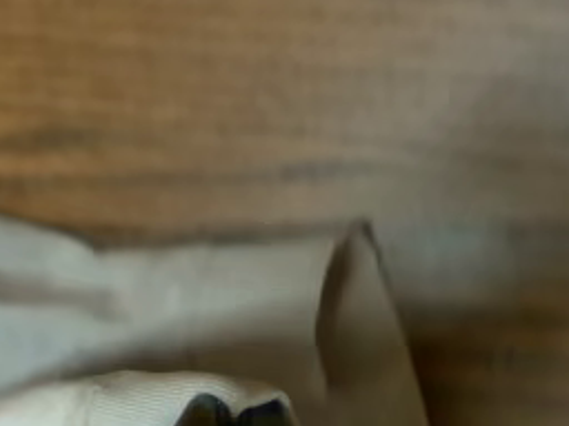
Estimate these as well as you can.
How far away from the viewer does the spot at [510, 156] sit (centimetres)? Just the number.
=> 15.0
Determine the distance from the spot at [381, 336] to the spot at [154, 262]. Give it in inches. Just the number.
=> 2.2
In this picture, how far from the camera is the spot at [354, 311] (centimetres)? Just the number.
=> 15.7
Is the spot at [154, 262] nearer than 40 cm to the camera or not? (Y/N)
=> Y
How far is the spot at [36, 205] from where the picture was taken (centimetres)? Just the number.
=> 18.4
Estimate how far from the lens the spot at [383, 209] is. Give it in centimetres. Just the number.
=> 15.8
